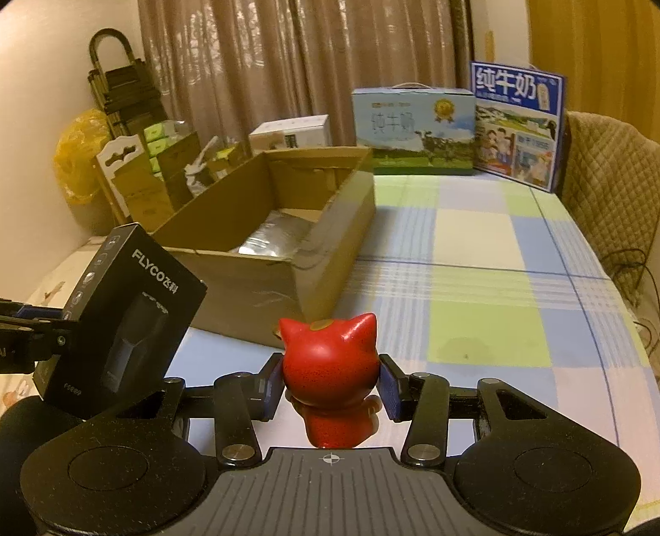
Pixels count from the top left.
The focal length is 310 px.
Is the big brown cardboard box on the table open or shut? The big brown cardboard box is open at the top.
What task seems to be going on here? Items on the table seem to be getting picked up, perhaps to pack them into the cardboard box.
In this image, which is closer: the point at (507, 126) or the point at (535, 360)? the point at (535, 360)
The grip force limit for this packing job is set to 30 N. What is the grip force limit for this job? 30 N
Camera-to-point at (296, 145) range? I need it in cm. 69.7 centimetres
Looking at this photo, would you say the red cat figurine seen at (332, 373) is nearer to the camera than the point at (111, 141)? yes
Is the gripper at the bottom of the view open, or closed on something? It is closed on a red cat-shaped figurine.
